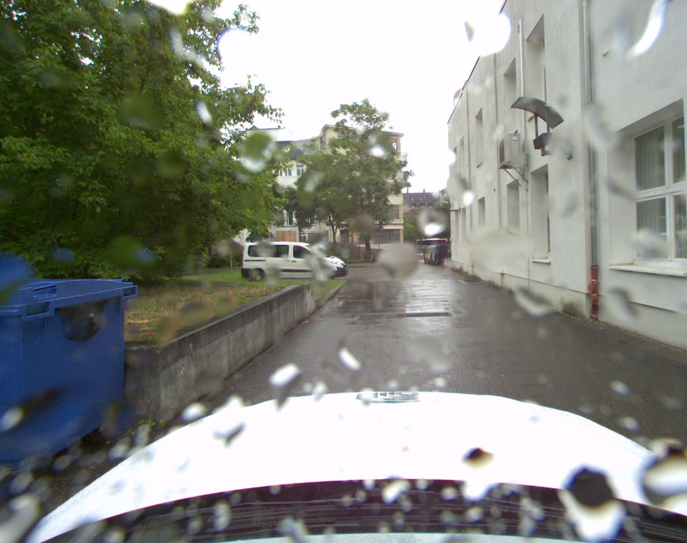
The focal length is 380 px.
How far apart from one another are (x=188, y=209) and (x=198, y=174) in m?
1.33

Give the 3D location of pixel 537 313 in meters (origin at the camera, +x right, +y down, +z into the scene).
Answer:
(4.23, 0.91, 7.97)

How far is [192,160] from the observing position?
23.5ft

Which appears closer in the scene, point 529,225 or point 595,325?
point 595,325

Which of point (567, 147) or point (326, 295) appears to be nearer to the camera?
point (567, 147)

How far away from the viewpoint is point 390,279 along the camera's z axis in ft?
56.8

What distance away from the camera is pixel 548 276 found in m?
8.60

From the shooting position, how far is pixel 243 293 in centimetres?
692

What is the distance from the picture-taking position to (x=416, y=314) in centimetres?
876

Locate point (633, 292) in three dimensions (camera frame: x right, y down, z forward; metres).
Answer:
(4.63, 0.34, 5.67)

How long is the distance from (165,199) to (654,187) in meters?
9.39

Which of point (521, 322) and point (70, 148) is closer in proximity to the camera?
point (70, 148)

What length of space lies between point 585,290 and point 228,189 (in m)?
7.53

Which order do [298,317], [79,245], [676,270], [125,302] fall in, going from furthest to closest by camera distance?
[298,317], [79,245], [676,270], [125,302]

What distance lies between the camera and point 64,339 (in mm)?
2723

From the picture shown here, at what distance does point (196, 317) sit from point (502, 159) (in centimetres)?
884

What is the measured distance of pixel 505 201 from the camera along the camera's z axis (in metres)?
11.7

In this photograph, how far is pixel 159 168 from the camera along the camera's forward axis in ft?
24.2

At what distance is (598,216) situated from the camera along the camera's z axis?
656cm

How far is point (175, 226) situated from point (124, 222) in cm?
100

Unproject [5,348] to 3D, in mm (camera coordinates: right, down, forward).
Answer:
(-1963, 435, 2497)

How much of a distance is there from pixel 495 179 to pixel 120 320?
11863 millimetres

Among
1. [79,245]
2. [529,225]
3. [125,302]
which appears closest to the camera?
[125,302]
